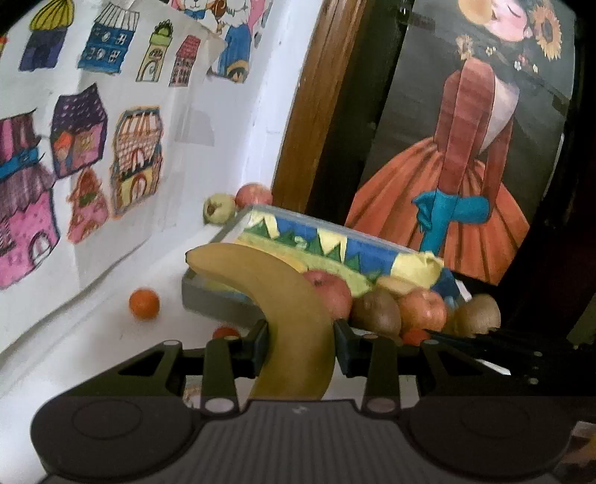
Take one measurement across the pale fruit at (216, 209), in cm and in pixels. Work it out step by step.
Physical size ≈ 5.6 cm
Opposite edges: (202, 209), (237, 209)
Size in pixels = 237 − 202 = 35 px
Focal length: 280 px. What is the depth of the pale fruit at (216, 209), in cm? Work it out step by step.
Depth = focal length × physical size / size in pixels = 280 × 5.6 / 35 = 44.8 cm
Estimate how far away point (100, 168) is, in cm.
17.7
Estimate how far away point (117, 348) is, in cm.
19.2
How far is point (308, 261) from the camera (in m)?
0.410
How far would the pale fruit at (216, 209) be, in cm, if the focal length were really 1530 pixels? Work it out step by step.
Depth = focal length × physical size / size in pixels = 1530 × 5.6 / 35 = 244.8 cm
